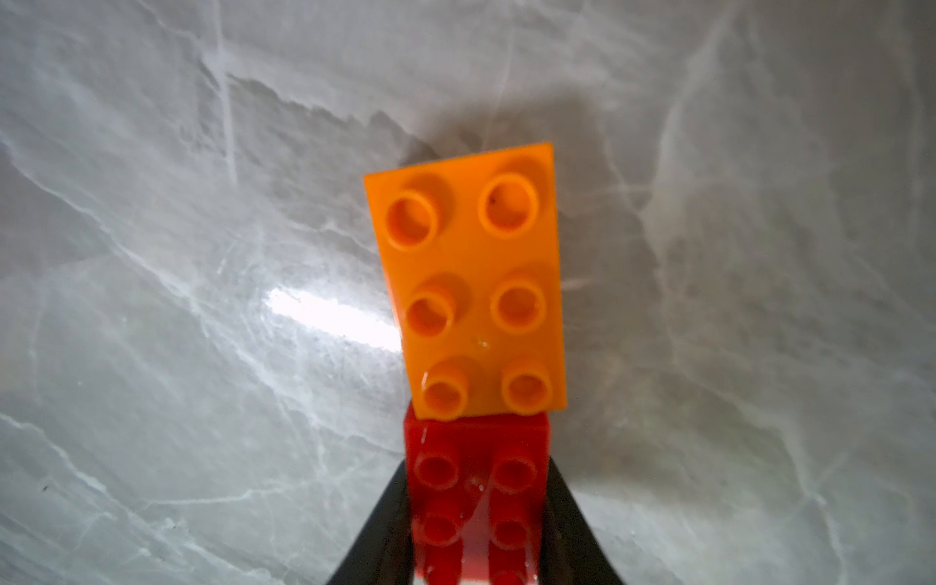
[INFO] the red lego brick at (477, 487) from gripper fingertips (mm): 22
